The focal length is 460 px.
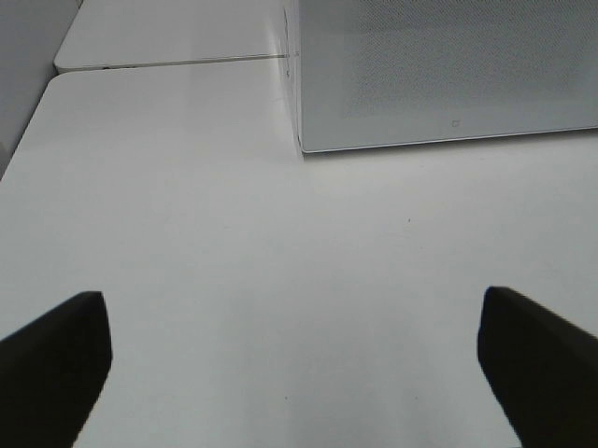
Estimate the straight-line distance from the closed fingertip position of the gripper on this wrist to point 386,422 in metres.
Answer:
0.258

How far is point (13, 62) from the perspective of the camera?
0.587 meters

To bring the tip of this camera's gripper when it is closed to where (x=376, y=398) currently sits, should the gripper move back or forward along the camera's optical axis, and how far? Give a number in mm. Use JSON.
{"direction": "forward", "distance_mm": 227}

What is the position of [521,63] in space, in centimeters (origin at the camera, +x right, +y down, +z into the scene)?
(22.2, -13.8, 46.0)

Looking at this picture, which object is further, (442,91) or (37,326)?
(442,91)

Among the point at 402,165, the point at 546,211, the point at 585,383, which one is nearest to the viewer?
the point at 585,383

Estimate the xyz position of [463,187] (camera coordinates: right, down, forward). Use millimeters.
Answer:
(178, -18, 494)

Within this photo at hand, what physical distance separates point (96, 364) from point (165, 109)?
540 mm

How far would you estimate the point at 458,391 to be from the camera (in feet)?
1.145

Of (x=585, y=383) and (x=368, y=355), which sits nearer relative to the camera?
(x=585, y=383)

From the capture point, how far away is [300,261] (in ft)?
1.432

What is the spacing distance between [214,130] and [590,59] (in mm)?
416

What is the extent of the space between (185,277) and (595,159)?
1.503 feet

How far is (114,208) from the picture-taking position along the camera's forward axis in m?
0.493

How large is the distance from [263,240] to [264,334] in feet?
0.331

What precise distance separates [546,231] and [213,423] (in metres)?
0.348

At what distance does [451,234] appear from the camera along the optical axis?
1.478 ft

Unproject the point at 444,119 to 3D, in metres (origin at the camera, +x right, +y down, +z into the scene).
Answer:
(0.160, -0.091, 0.503)

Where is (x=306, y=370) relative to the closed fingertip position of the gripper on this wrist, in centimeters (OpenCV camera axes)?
(0.7, 9.9, 24.4)

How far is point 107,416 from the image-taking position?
13.65 inches

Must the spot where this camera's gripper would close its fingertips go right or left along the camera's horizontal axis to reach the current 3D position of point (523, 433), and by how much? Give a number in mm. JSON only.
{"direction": "right", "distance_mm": 50}

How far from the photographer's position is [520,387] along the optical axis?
10.4 centimetres

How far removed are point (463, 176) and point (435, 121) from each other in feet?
0.221

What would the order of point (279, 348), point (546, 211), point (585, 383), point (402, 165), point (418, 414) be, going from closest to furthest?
point (585, 383) → point (418, 414) → point (279, 348) → point (546, 211) → point (402, 165)

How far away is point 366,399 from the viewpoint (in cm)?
34.8

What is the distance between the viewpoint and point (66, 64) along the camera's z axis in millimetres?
696

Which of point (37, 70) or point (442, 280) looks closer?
point (442, 280)
